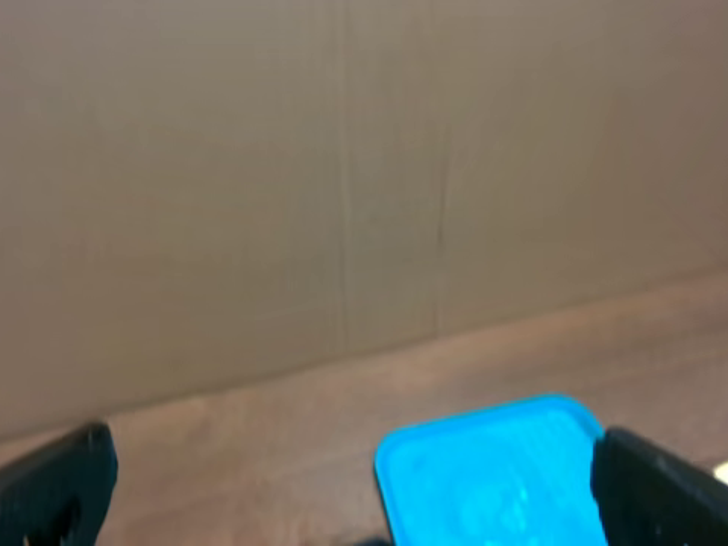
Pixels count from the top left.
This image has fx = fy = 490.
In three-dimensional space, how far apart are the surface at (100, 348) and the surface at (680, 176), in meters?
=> 0.874 meters
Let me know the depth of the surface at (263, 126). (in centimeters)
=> 52.6 centimeters
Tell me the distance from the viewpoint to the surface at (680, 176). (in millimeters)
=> 762 millimeters
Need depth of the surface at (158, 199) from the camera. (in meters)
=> 0.537 meters
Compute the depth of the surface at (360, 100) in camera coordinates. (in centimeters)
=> 54.1 centimeters
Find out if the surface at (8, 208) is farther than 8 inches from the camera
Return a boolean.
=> true
